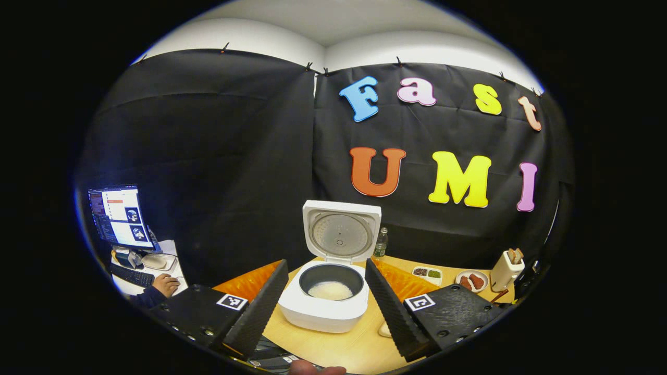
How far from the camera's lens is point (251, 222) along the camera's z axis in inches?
31.12

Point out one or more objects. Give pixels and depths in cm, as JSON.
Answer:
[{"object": "rice cooker", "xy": [328, 291], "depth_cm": 44.6}]

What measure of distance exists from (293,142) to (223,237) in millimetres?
708

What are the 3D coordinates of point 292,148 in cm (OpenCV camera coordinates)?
(-22.9, -25.6, 90.4)

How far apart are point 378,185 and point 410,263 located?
1.595 feet

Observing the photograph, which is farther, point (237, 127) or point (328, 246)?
point (237, 127)

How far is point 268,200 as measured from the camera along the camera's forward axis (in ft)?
2.77

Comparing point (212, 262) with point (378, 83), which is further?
point (378, 83)

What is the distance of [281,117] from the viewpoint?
0.83 meters

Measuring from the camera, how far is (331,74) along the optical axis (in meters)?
0.91

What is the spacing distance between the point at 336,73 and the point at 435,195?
3.536ft

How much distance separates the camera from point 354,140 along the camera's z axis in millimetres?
898

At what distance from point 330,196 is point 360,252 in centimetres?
54.4

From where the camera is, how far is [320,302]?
0.29 m

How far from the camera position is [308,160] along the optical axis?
985mm

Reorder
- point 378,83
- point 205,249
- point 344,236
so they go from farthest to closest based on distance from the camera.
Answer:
1. point 378,83
2. point 205,249
3. point 344,236

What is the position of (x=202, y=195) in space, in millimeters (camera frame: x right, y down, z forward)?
(-611, 37, 611)

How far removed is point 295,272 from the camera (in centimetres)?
57.8
